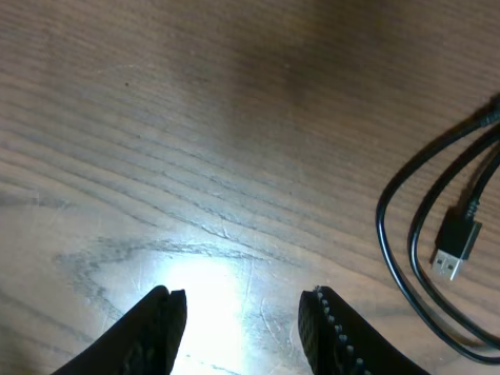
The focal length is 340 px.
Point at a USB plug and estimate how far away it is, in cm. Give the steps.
Pixel: (457, 236)
Edges: (440, 275), (464, 217)
Apparent size = √((464 - 440)² + (275 - 217)²) = 63 px
True size ≈ 3.6 cm
Depth = focal length · true size / apparent size = 340 · 3.6 / 63 = 19.4 cm
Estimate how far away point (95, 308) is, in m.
0.190
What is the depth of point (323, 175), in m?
0.177
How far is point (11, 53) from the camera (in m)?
0.160
